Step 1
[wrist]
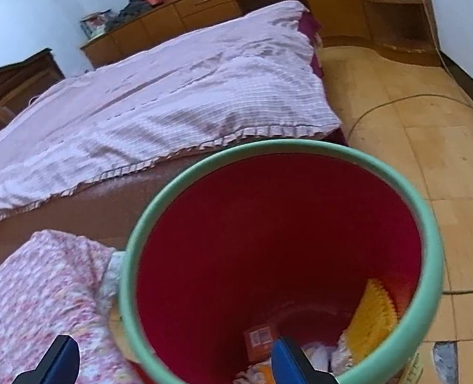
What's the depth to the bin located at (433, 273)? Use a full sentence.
The scene depth at the bin located at (433, 273) is 16 cm.
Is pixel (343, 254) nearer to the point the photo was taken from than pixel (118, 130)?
Yes.
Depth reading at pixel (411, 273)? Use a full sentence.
The distance between the lens and pixel (411, 273) is 23 cm.
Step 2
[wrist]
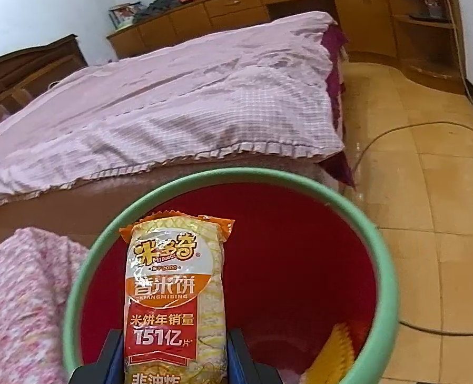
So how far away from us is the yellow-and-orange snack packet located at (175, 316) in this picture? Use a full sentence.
From the viewpoint of this photo, the yellow-and-orange snack packet located at (175, 316) is 10 cm away.
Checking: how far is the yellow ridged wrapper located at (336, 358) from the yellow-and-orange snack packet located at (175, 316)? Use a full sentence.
The vector from the yellow ridged wrapper located at (336, 358) to the yellow-and-orange snack packet located at (175, 316) has a length of 23 cm.
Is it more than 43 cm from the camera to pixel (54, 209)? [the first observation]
Yes.
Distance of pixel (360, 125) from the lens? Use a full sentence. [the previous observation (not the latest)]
The picture puts pixel (360, 125) at a depth of 143 cm.
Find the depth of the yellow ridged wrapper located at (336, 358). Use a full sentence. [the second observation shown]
The yellow ridged wrapper located at (336, 358) has a depth from the camera of 27 cm.
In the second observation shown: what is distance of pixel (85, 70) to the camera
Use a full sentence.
Along the camera's viewing axis, pixel (85, 70) is 242 cm out.
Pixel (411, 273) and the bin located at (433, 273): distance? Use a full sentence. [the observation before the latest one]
The segment joining pixel (411, 273) and the bin located at (433, 273) has a length of 7 cm.
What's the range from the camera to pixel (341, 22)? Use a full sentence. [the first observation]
Measured from the camera, pixel (341, 22) is 231 cm away.
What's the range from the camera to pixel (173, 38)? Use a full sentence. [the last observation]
Pixel (173, 38) is at a depth of 290 cm.
